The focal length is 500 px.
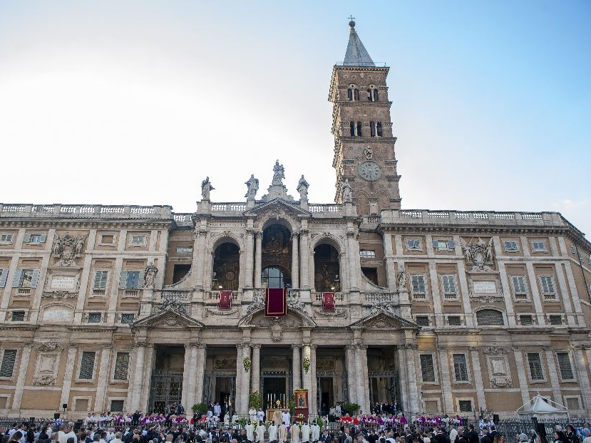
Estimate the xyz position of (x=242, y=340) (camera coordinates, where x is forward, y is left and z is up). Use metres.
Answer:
(38.57, 4.16, -9.26)

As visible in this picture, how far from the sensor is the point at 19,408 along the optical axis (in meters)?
37.9

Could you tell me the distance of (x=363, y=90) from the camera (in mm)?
61475

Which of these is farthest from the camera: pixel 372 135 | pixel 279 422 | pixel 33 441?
pixel 372 135

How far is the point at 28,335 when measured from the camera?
40256 millimetres

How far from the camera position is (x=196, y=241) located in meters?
42.3

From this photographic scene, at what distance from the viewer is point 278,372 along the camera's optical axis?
4088 centimetres

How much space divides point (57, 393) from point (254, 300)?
55.8 ft

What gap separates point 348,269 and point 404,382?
9795mm

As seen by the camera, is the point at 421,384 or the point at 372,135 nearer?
the point at 421,384

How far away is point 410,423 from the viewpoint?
3323 centimetres

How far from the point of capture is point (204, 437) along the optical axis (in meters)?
19.0

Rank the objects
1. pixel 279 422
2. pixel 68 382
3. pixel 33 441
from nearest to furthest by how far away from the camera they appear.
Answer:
1. pixel 33 441
2. pixel 279 422
3. pixel 68 382

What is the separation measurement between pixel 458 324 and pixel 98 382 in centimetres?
2995

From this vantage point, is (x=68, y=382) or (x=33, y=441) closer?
(x=33, y=441)

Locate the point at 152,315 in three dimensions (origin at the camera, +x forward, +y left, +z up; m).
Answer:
(38.77, 11.23, -7.34)

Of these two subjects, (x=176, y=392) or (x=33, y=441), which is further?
(x=176, y=392)

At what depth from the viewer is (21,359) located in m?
39.4

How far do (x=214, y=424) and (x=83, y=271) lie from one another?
65.5 ft

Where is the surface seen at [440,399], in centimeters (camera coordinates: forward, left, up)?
(3964, -1141, -1404)

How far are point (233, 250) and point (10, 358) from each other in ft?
66.2

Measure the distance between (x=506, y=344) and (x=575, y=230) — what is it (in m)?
14.8

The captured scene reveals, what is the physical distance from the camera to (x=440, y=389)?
39920 mm
